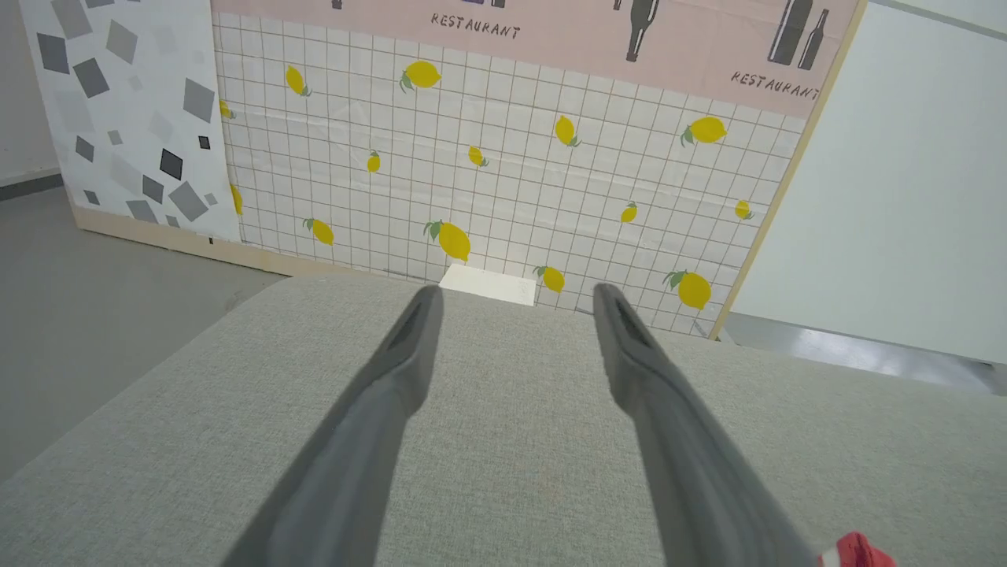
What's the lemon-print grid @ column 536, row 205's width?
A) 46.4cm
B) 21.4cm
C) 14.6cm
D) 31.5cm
A
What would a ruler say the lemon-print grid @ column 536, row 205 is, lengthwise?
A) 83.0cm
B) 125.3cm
B
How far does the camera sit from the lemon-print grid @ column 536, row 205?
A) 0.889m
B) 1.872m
A
